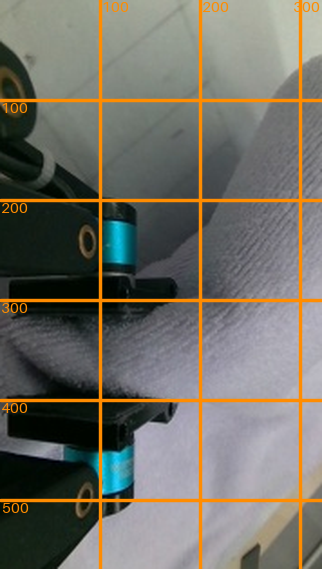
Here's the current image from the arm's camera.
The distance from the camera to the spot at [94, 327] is 3 inches.
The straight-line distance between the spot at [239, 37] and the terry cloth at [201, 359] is 4 inches.
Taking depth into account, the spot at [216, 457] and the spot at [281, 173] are 5 inches apart.
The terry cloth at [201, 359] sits 3 inches from the camera.
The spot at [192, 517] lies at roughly 7 inches from the camera.
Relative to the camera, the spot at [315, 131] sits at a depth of 3 inches.
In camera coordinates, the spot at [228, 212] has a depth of 3 inches.
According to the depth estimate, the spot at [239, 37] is 5 inches from the camera.
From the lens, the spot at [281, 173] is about 3 inches away.
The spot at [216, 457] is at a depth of 7 inches.
